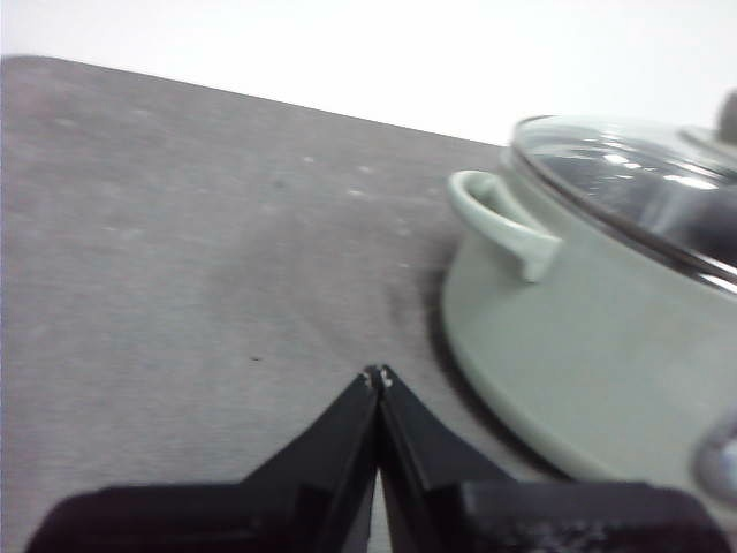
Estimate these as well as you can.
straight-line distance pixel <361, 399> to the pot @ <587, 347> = 158 millimeters
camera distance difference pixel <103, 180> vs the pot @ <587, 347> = 195 millimeters
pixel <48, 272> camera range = 320 millimeters
